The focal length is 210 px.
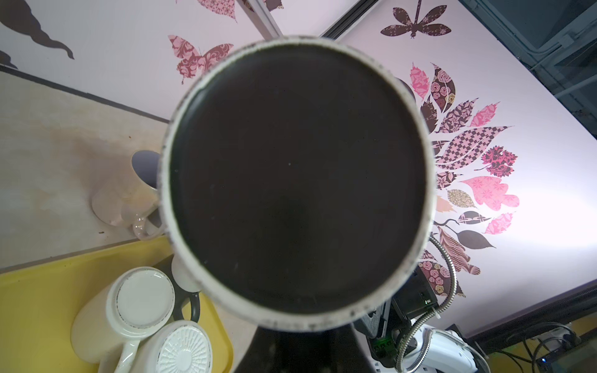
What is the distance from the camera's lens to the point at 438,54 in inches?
26.82

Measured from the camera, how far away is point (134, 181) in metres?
0.324

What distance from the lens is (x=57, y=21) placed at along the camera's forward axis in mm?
386

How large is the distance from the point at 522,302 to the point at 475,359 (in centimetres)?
35.6

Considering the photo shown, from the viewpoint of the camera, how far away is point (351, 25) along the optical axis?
76.7 cm

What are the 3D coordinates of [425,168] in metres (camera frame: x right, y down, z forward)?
(0.036, -0.003, 0.060)

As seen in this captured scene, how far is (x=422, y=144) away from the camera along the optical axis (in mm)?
61

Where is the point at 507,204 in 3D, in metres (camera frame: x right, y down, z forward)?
(0.600, 0.075, 0.608)

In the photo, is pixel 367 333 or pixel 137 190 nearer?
pixel 367 333

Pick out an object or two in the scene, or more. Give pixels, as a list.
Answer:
- black mug (297, 180)

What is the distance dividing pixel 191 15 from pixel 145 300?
0.579m

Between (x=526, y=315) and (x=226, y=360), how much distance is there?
77.6cm

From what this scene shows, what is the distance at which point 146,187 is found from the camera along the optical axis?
329 mm

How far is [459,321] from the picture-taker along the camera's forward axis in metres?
0.639

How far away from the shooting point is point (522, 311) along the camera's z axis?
0.589 m

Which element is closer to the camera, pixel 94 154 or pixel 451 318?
pixel 94 154

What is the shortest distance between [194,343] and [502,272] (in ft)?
2.625

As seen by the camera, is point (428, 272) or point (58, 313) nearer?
point (58, 313)
